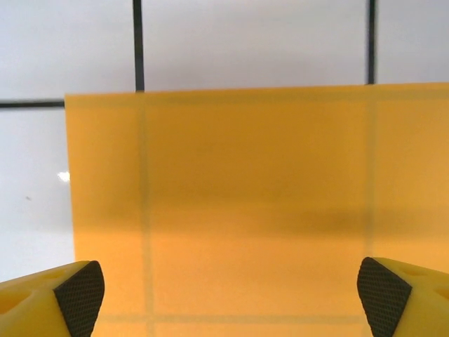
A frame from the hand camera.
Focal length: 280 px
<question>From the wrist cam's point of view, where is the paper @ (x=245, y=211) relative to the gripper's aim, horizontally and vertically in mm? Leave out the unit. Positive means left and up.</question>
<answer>-7, +1</answer>
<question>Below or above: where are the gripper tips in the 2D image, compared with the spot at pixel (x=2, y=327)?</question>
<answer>above</answer>
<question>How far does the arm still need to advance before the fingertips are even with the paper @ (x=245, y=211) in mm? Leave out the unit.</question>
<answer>35</answer>
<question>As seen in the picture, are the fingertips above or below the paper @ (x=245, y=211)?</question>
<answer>below</answer>
